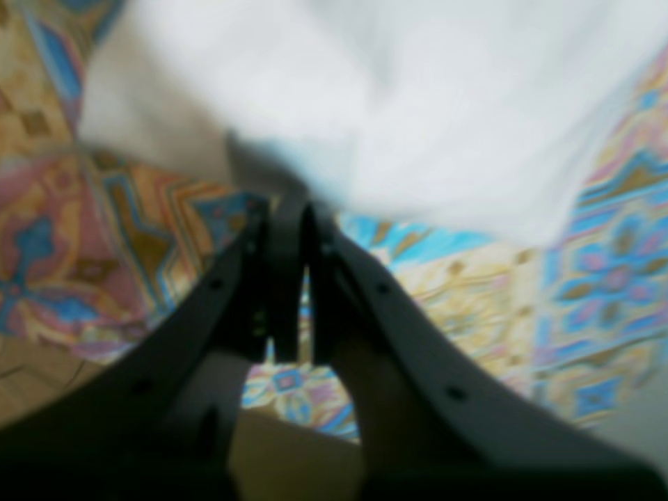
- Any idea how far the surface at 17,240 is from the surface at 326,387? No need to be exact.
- About 15 centimetres.
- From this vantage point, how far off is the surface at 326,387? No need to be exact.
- About 20 centimetres.
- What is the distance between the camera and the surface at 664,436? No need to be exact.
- About 30 centimetres.
